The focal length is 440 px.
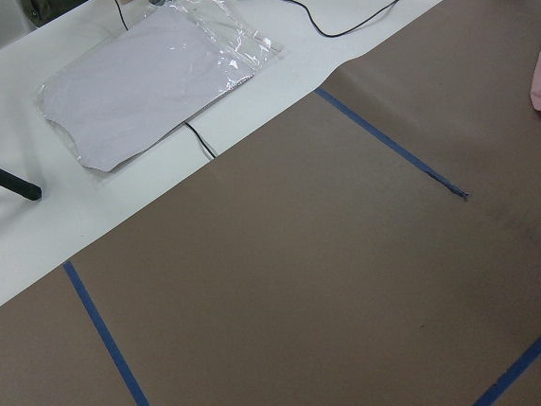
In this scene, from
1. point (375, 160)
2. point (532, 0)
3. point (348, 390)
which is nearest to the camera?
point (348, 390)

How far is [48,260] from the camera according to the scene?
655 mm

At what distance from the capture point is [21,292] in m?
0.515

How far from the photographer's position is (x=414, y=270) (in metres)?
0.464

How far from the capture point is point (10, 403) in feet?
1.467

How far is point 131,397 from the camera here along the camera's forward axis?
17.12 inches

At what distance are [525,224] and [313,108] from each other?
0.294m

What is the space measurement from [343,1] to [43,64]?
635mm

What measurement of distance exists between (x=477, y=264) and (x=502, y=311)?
0.052 metres

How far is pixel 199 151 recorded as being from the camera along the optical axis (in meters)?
0.730

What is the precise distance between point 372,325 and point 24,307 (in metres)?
0.393

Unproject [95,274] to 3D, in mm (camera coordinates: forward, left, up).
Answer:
(515, 206, -85)

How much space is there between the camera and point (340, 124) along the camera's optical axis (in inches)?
23.00

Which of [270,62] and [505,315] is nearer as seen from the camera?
[505,315]

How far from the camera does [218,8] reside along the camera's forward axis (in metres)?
0.933

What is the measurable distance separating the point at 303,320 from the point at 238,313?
0.068 meters

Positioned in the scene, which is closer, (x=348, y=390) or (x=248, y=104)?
(x=348, y=390)

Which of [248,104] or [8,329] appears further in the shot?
[248,104]

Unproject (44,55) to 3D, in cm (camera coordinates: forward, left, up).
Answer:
(93.5, 48.3, 31.6)

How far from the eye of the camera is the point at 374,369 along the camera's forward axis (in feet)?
1.372

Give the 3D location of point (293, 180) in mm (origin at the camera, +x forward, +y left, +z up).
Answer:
(547, -29, 28)

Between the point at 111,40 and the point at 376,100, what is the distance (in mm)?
618

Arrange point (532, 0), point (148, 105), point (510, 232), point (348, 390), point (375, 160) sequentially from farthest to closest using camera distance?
1. point (148, 105)
2. point (532, 0)
3. point (375, 160)
4. point (510, 232)
5. point (348, 390)
